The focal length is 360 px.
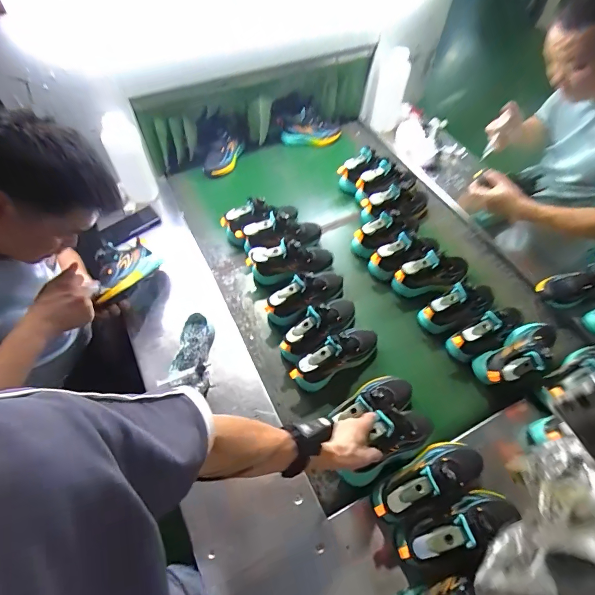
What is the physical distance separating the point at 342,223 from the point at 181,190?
1.848 ft

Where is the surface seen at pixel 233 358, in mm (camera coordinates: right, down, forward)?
(-202, 191, 1123)

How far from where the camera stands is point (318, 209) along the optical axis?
1.146m

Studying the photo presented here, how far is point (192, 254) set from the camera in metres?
1.095

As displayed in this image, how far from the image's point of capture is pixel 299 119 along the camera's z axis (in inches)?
48.51

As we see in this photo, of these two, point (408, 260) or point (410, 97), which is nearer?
point (408, 260)

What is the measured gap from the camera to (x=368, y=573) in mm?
623

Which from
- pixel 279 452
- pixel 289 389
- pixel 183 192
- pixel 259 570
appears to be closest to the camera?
pixel 279 452

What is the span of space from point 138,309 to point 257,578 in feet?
2.040

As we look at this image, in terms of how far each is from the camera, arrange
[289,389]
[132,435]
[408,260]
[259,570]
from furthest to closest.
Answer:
[408,260] → [289,389] → [259,570] → [132,435]

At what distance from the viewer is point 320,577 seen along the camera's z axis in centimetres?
62.5

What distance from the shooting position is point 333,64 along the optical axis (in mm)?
1096

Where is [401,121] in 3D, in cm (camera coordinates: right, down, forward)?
(38.0, -64.1, 129.5)

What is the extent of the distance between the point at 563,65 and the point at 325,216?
0.673 m

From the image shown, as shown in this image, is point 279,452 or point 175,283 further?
point 175,283

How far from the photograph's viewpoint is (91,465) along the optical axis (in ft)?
0.638

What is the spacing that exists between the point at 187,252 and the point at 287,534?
0.791 m

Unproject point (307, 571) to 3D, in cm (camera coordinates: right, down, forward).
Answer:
(1.7, 48.5, 63.0)

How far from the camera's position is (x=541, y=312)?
0.939 m

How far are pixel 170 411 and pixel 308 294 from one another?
550 millimetres

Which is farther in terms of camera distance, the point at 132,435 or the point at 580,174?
the point at 580,174

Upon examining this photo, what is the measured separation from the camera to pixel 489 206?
101.1cm

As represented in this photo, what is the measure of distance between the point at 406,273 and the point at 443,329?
0.549 ft
